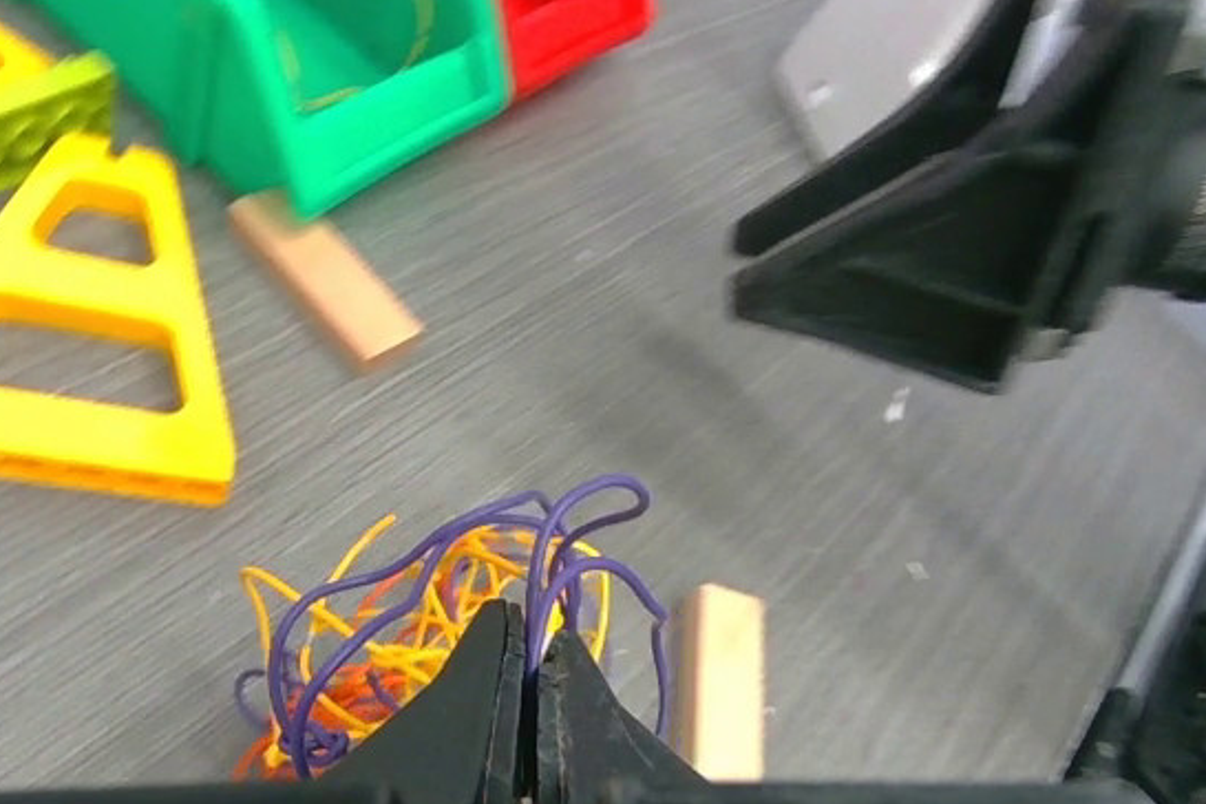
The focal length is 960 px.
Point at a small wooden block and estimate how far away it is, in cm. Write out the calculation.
Position in the image: (321, 270)
Opposite edges: (256, 195), (394, 352)
Size in the image = √((394 − 256)² + (352 − 195)²) = 209 px
Actual size ≈ 7.6 cm
Depth = focal length × actual size ÷ size in the image = 960 × 7.6 ÷ 209 = 34.9 cm
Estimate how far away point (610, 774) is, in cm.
8.5
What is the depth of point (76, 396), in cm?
28.7
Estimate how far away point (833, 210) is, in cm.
32.2
